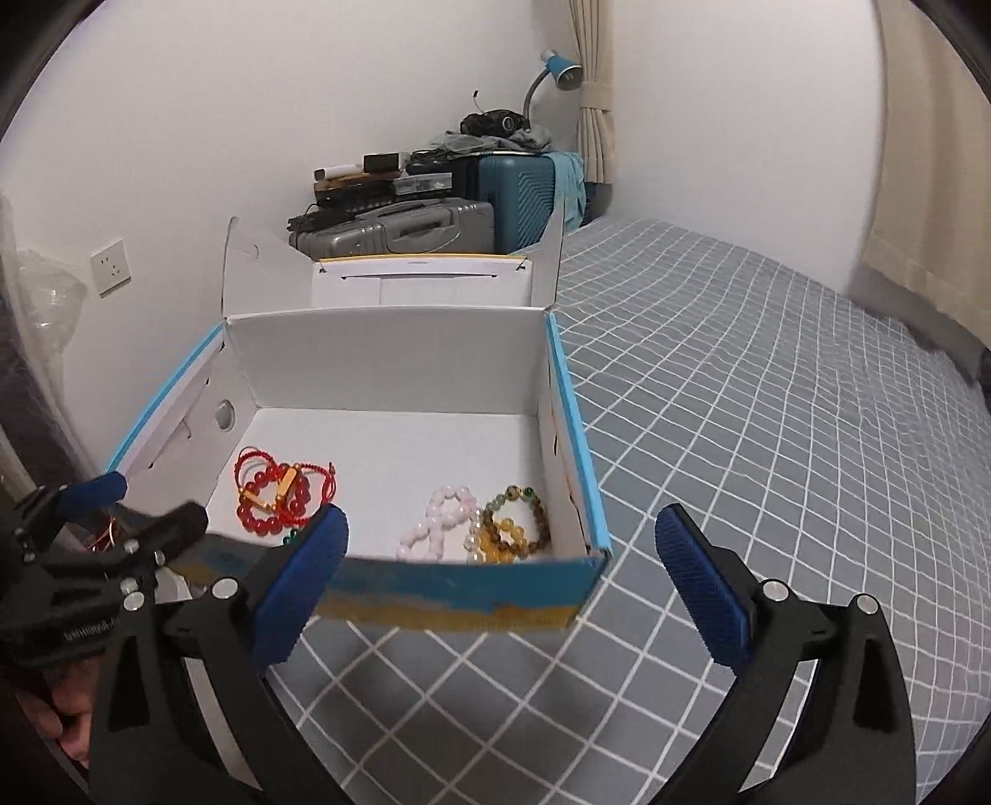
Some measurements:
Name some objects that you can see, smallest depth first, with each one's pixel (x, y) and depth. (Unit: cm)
1. red bead bracelet: [262, 518]; 27.4 cm
2. open cardboard box: [414, 376]; 36.7 cm
3. gray suitcase: [444, 225]; 77.1 cm
4. black headphones: [503, 123]; 83.2 cm
5. teal suitcase: [519, 189]; 85.9 cm

